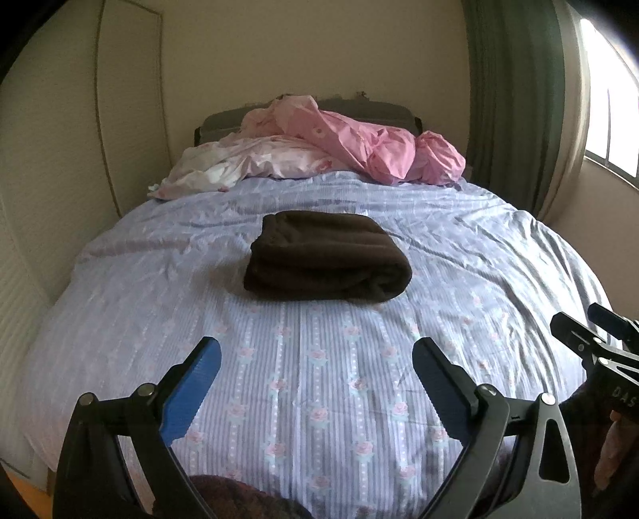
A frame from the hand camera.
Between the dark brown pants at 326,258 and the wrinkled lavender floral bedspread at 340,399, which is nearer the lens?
The wrinkled lavender floral bedspread
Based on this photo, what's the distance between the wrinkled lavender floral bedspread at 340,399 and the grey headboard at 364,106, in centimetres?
213.8 centimetres
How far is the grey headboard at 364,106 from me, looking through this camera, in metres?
1.704 metres
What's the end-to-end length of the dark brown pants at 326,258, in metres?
0.251 metres
